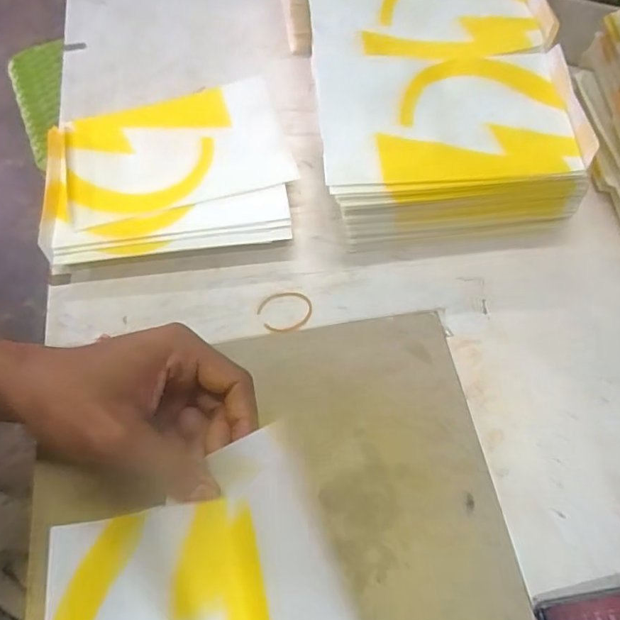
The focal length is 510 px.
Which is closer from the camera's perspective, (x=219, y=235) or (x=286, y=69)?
(x=219, y=235)

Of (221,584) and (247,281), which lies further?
(247,281)

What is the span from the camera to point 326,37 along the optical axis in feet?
1.362

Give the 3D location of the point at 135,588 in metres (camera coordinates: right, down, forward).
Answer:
(-0.083, 0.133, 0.244)

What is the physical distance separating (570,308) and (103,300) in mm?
351

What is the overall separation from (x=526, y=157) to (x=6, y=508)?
0.443 meters

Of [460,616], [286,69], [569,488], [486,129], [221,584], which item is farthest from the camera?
[286,69]

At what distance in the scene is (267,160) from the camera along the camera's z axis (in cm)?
40.3

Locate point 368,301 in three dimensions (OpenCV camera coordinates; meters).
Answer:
(0.044, -0.007, 0.382)

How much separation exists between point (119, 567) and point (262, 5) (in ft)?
1.791

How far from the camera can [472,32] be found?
400mm

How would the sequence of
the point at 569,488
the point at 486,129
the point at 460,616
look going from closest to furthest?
the point at 460,616 → the point at 569,488 → the point at 486,129

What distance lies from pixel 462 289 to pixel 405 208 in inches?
3.18

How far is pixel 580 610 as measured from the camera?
28.2cm

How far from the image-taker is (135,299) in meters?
0.384

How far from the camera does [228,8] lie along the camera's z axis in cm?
55.3

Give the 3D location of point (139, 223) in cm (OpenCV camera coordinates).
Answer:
(-12.7, -6.4, 37.8)

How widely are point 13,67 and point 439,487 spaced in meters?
0.869

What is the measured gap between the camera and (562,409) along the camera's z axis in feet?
1.138

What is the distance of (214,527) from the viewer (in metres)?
0.245

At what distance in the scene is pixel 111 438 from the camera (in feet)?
0.780

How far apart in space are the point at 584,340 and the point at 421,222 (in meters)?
0.146
